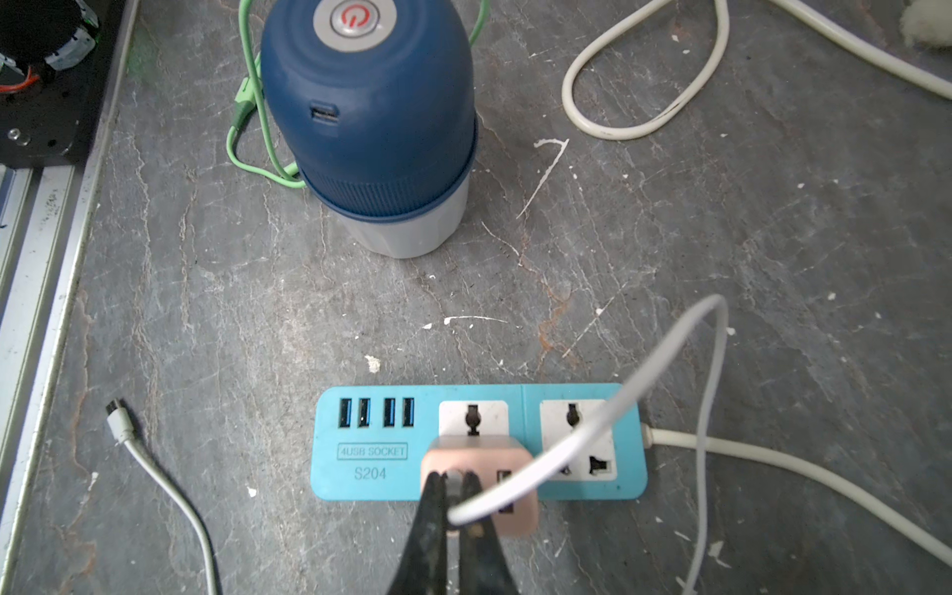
Measured along the approach axis, the fingertips are short of the blue power strip @ 375,424 by 5.6 centimetres.
I need to move sideways to line up with the blue power strip @ 375,424, and the move is 4.2 centimetres to the left.
